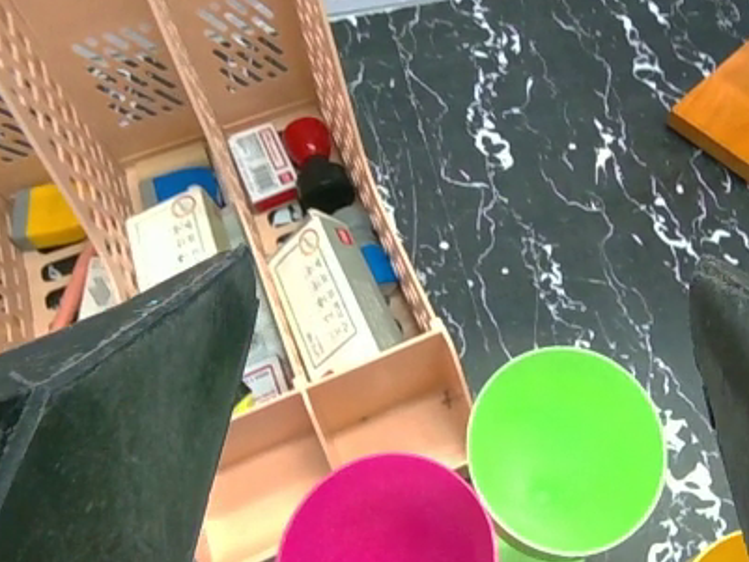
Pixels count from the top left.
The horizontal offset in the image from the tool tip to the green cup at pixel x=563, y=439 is 4.3 cm right.
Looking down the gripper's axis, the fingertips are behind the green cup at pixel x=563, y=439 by 5.1 cm.
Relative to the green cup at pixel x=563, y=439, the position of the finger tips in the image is higher.
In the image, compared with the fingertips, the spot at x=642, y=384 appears lower.
